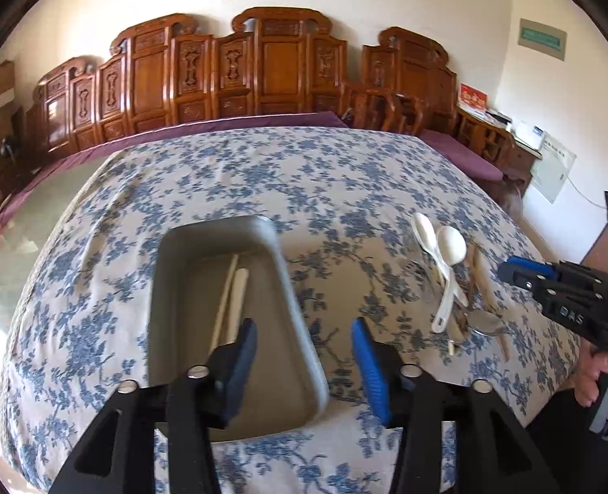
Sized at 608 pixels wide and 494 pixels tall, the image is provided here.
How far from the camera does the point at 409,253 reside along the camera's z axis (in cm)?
31.6

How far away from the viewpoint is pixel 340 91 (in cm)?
115.6

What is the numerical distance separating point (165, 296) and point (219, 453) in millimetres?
150

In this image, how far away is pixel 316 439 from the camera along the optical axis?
6.10 inches

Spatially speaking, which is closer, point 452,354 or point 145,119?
point 452,354

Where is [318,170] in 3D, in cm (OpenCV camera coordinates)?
(2.7, -14.8, 46.7)

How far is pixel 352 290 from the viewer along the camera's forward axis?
0.881 ft

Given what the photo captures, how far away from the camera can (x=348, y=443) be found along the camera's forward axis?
0.152 metres

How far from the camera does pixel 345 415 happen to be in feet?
0.561

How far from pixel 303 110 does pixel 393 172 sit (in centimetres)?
91.9

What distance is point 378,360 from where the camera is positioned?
0.080 meters

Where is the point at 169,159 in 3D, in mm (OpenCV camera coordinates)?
(-305, -202, 485)

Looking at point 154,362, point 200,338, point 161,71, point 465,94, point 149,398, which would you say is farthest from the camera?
point 465,94

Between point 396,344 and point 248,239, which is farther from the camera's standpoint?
point 248,239

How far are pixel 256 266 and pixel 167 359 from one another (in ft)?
0.465

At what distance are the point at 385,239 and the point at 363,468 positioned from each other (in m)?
0.281

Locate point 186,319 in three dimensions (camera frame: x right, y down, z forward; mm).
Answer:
(-118, 71, 223)

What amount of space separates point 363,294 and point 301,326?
0.343 ft

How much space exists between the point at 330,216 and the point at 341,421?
0.271 m

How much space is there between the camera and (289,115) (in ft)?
3.741

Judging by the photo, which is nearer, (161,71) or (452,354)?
(452,354)

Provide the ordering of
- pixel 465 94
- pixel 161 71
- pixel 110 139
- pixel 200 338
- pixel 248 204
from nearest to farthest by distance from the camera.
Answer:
pixel 200 338, pixel 248 204, pixel 161 71, pixel 110 139, pixel 465 94

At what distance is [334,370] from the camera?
201mm
